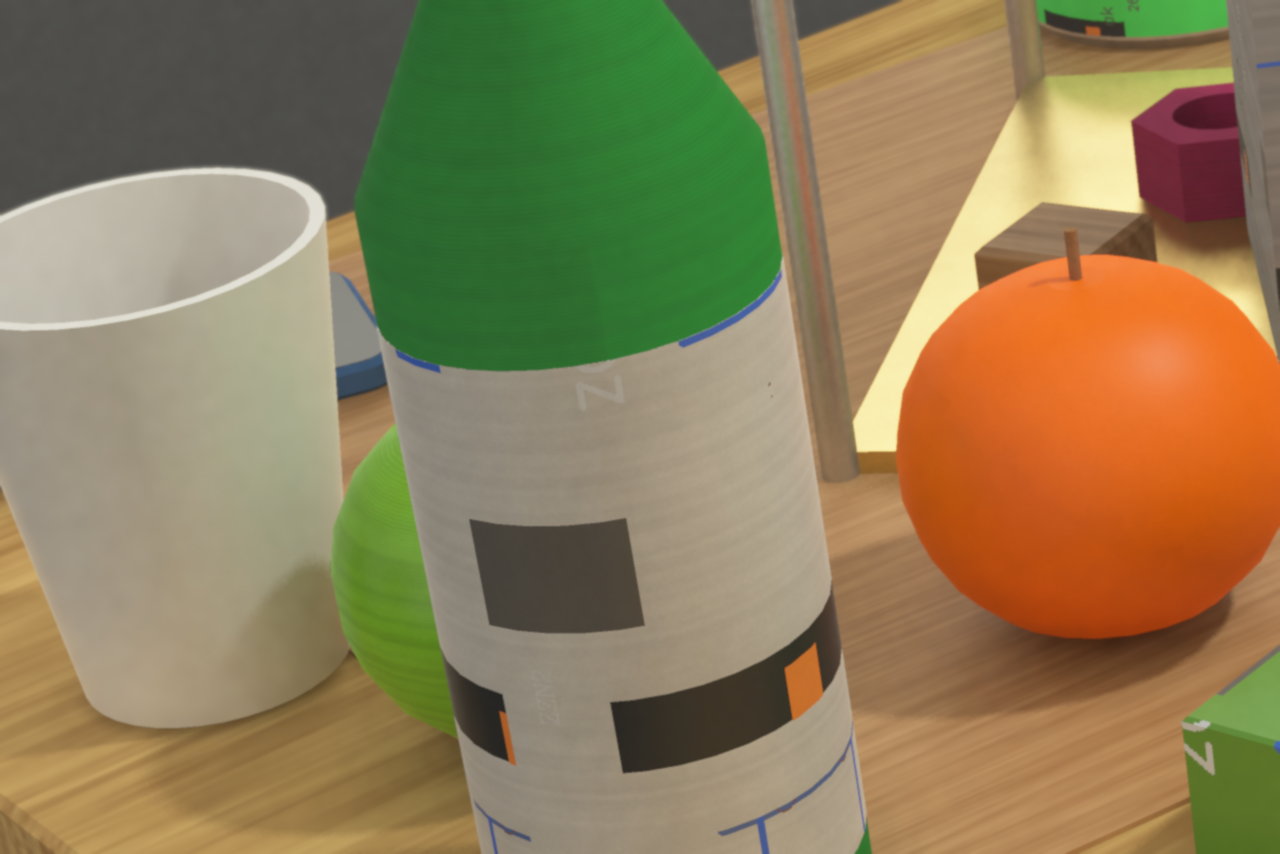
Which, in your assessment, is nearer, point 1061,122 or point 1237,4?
point 1237,4

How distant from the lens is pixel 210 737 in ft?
2.525

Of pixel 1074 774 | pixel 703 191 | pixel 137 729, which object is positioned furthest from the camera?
pixel 137 729

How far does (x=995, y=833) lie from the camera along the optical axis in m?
0.687

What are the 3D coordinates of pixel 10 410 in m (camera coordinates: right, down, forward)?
(-0.122, -0.003, 0.741)

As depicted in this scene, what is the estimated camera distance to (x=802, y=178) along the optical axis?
800 mm

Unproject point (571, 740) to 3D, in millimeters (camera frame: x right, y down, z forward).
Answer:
(-11, 52, 629)

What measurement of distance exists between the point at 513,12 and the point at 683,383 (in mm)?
64

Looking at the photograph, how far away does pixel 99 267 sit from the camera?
31.37 inches

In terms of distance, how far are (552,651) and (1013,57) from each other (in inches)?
17.21

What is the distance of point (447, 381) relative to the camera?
0.608m

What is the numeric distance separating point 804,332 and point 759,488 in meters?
0.199

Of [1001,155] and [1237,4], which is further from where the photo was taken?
[1001,155]

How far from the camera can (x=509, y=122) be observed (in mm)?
592

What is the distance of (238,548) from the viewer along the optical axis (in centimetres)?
75.4

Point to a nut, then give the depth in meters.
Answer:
(1191, 154), 0.910 meters

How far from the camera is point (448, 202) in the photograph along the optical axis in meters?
0.596

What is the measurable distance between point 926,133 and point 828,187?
0.132 ft
